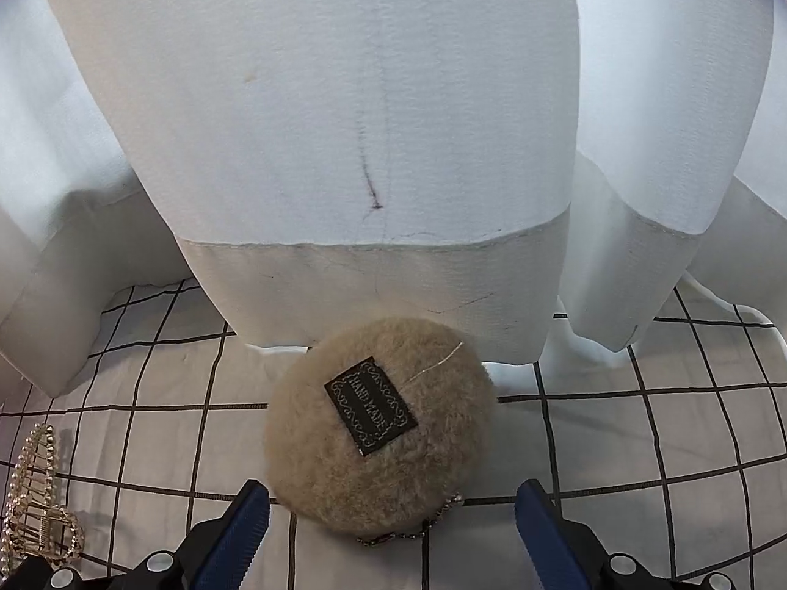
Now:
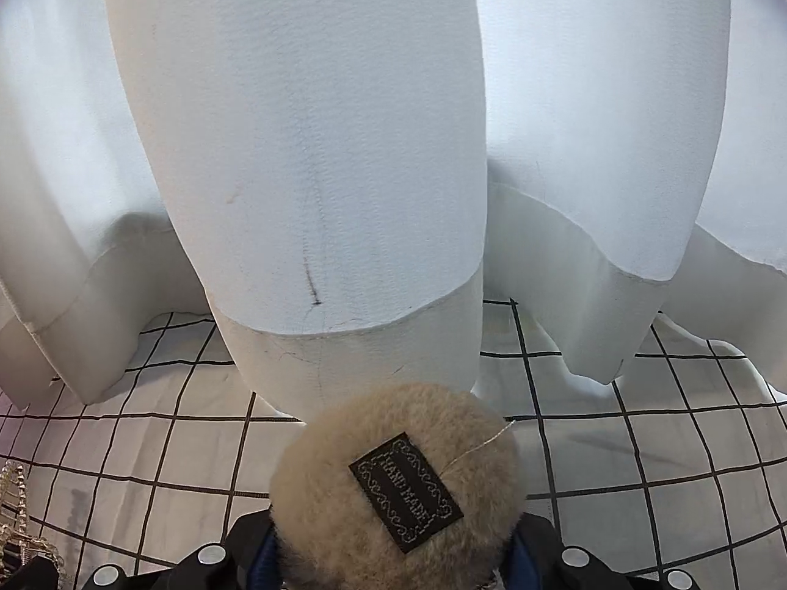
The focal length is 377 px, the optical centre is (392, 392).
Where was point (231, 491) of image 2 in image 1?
[191, 492]
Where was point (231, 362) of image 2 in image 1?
[192, 337]
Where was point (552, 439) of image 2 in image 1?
[558, 425]
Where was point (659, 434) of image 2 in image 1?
[680, 418]
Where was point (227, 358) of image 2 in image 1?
[187, 333]
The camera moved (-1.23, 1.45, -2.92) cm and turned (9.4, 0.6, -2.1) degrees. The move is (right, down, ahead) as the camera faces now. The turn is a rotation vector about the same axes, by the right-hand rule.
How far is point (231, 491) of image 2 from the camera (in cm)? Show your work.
In image 1: (191, 492)
Lens distortion: too large to triangulate
Depth by eye ≈ 15.3 cm
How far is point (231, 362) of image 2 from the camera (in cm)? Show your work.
In image 1: (192, 337)
Lens distortion: too large to triangulate
Depth by eye ≈ 19.9 cm
